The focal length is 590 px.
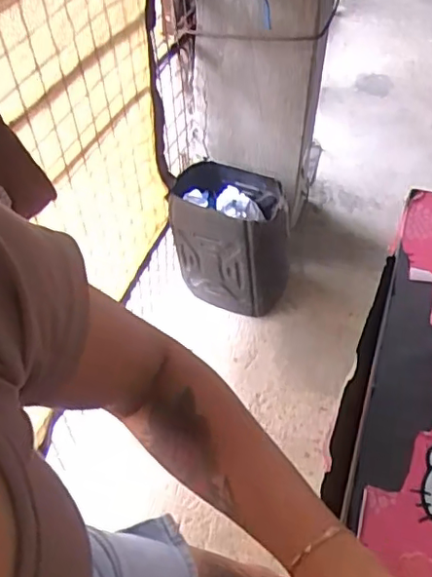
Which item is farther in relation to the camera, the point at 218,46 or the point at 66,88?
the point at 218,46

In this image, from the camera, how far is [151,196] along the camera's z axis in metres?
1.49

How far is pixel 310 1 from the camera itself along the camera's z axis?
1.30m

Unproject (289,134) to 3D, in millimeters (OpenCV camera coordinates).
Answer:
(204, -425, 1610)

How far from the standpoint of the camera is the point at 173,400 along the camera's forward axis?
0.43 m

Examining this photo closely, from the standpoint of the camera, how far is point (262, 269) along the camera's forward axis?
158.0 cm

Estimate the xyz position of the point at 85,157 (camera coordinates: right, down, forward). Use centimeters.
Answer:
(-25.2, -25.3, 114.2)

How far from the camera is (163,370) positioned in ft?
1.45

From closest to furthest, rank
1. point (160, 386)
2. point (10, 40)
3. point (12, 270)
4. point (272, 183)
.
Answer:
1. point (12, 270)
2. point (160, 386)
3. point (10, 40)
4. point (272, 183)

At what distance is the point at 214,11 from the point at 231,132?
348 mm

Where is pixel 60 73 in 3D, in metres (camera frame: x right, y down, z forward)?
(-0.265, -0.367, 1.005)

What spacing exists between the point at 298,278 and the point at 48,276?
5.136 ft

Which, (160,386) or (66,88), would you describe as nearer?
(160,386)

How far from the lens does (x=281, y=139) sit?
1624 mm

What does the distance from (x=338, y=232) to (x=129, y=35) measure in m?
1.10

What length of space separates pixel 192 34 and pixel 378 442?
4.086 feet

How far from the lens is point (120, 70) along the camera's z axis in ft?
3.87

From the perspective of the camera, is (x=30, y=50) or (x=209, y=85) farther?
(x=209, y=85)

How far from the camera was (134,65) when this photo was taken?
1233mm

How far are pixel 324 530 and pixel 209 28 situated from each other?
4.319ft

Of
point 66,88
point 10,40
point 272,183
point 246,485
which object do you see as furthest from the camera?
point 272,183

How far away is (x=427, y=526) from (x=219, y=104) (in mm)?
1343

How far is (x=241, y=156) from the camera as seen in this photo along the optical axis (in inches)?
66.76
